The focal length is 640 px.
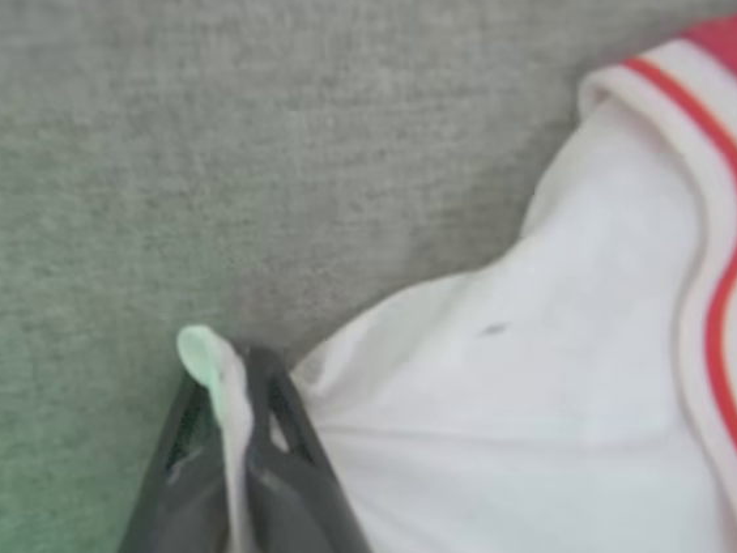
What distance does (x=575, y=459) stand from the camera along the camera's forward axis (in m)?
0.115

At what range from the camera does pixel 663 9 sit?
0.429 feet

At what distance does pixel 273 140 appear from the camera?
10.3cm

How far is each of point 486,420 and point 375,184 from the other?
4.2 cm

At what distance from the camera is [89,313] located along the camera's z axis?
9.3cm

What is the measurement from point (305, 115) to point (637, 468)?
8.2 centimetres

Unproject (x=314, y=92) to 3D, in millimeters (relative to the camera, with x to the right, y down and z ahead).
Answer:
(-9, -30, 105)

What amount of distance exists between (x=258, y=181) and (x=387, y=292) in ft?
0.094

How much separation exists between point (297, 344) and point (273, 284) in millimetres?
11

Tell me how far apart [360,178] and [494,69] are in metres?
0.031

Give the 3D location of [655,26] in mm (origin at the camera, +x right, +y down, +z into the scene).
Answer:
(52, -46, 130)

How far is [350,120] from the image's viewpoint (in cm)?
10.7

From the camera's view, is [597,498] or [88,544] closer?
[88,544]

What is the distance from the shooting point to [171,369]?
3.84 inches

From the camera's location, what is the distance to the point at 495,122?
0.117m

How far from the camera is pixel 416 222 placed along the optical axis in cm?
11.3

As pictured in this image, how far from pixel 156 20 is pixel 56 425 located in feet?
0.212

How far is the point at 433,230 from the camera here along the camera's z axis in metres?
0.114

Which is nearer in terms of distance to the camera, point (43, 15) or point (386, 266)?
point (43, 15)

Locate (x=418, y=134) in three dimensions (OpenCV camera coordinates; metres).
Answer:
(0.008, -0.024, 0.112)
